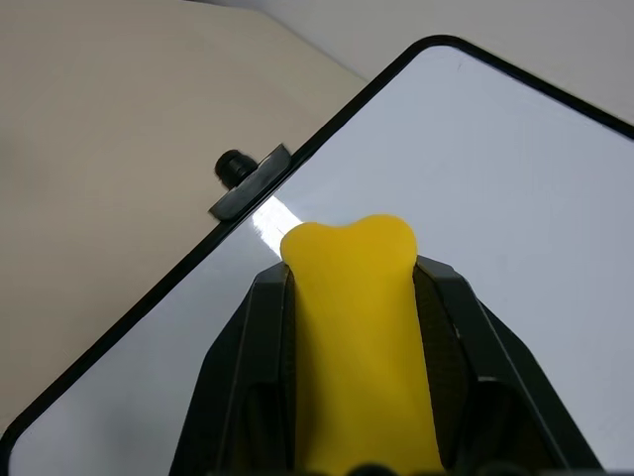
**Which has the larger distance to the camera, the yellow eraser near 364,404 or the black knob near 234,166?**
the black knob

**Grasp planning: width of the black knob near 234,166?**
1.2 cm

